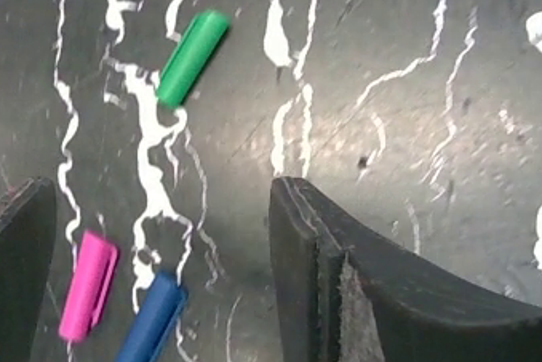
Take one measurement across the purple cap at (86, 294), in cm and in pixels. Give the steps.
Physical size: about 4.1 cm
Opposite edges: (74, 341), (102, 239)
Size in pixels = sqrt((102 - 74)^2 + (341 - 239)^2) = 106 px
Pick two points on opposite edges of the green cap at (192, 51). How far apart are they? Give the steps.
Physical size: about 4.2 cm
Opposite edges: (161, 102), (218, 11)
Size in pixels = sqrt((218 - 161)^2 + (102 - 11)^2) = 107 px
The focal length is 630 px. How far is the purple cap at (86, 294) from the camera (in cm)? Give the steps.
Distance = focal length * physical size / size in pixels = 630 * 4.1 / 106 = 24.4 cm
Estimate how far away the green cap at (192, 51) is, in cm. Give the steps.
Distance = focal length * physical size / size in pixels = 630 * 4.2 / 107 = 24.7 cm
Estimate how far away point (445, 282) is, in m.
0.08
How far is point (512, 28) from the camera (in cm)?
23.4
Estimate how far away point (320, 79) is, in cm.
24.7
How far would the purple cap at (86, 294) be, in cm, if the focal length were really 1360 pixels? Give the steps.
Distance = focal length * physical size / size in pixels = 1360 * 4.1 / 106 = 52.6 cm
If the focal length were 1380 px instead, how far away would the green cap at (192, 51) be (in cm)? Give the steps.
Distance = focal length * physical size / size in pixels = 1380 * 4.2 / 107 = 54.2 cm
